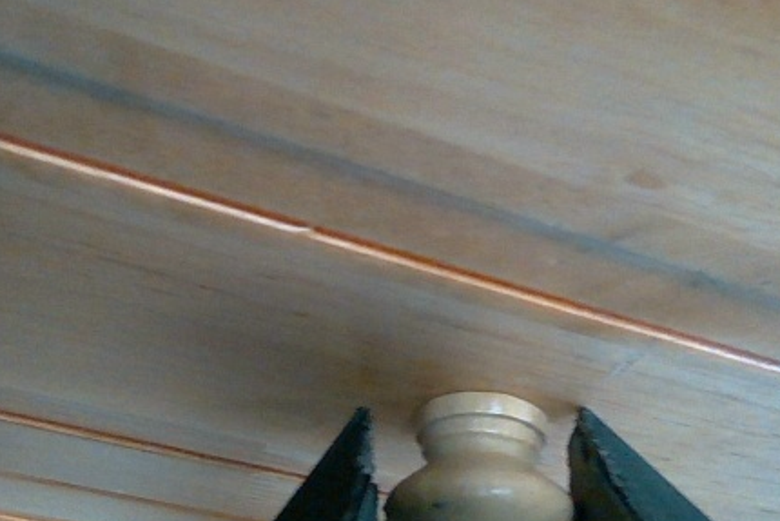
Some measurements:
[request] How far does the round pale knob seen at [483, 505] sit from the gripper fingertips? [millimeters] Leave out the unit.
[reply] 17
